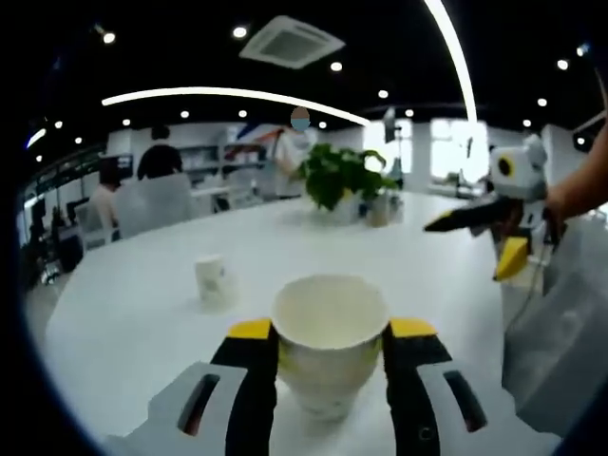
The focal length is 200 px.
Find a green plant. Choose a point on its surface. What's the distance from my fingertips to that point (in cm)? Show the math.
Where the fingertips would meet: at (319, 311), depth ≈ 12.4 cm
Green plant: at (332, 173), depth ≈ 63.5 cm
Forward = object depth - fingertip depth = 63.5 - 12.4 = 51.1 cm
Right of the fingertips ≈ 3.2 cm
Down from the fingertips ≈ -24.4 cm
Total distance = sqrt(forward^2 + right^2 + down^2) = sqrt(51.1^2 + 3.2^2 + (-24.4)^2) = 56.7 cm
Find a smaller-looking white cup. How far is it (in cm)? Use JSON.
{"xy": [216, 284], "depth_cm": 26.0}
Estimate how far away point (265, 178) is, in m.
3.032
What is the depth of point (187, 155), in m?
3.767
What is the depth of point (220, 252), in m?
0.501
